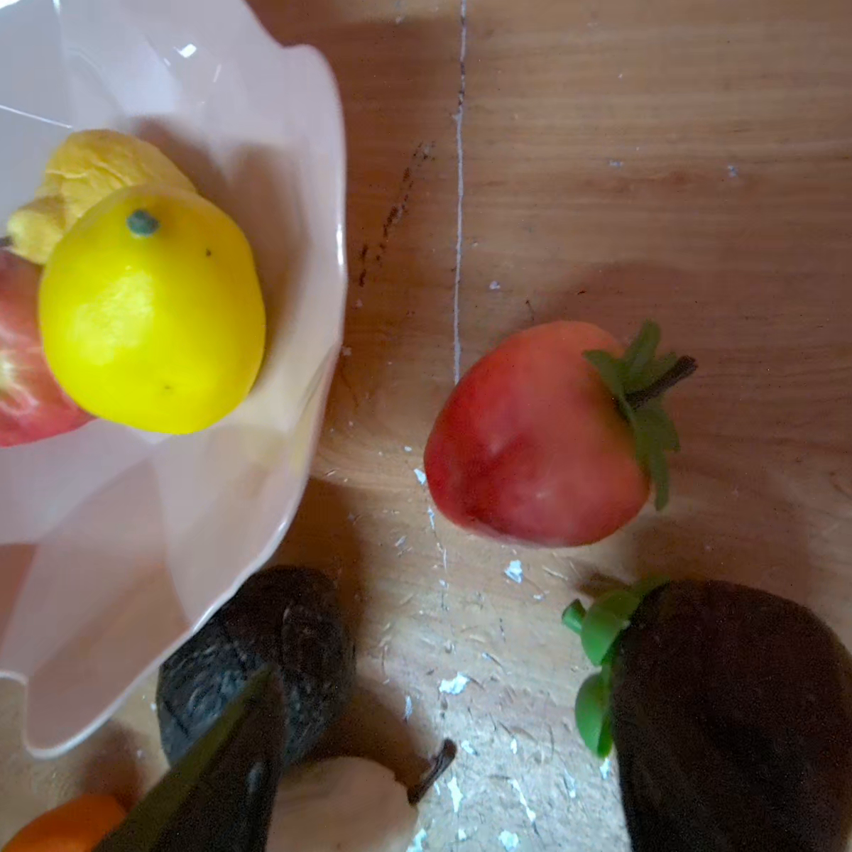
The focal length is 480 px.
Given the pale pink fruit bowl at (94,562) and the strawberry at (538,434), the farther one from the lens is the pale pink fruit bowl.
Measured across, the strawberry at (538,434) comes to 6.3 centimeters.
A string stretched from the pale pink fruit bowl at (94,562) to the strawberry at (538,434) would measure 18.2 centimeters.
